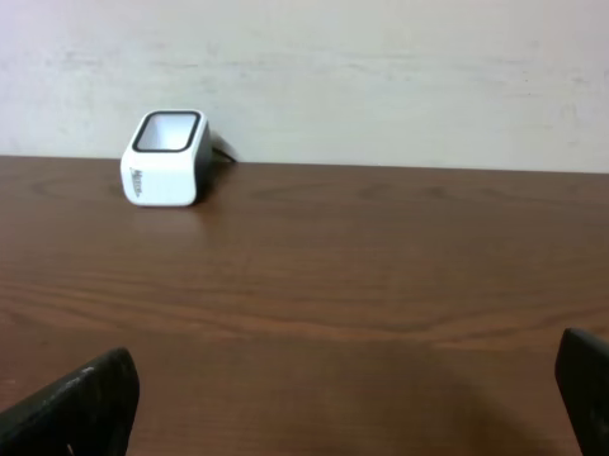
pixel column 590, row 99 depth (from camera): 51.5 centimeters
depth at pixel column 269, row 294: 37.0 centimeters
pixel column 76, row 141 depth value: 64.9 centimeters
sensor-to-pixel column 293, row 326 distance: 33.5 centimeters
pixel column 269, row 295 range from camera: 36.8 centimeters
farther from camera (pixel column 230, row 200 vs pixel column 399, row 370): pixel column 230, row 200
